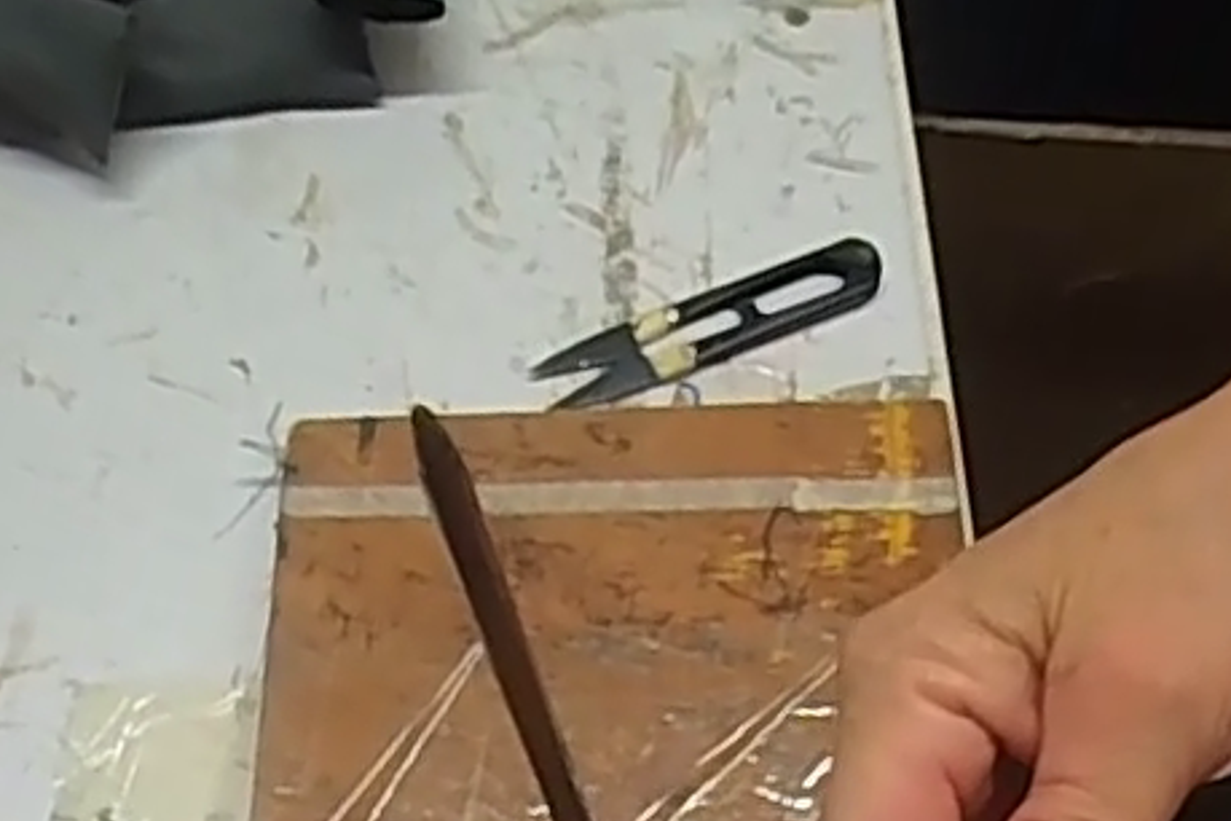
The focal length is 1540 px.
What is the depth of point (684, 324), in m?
0.43
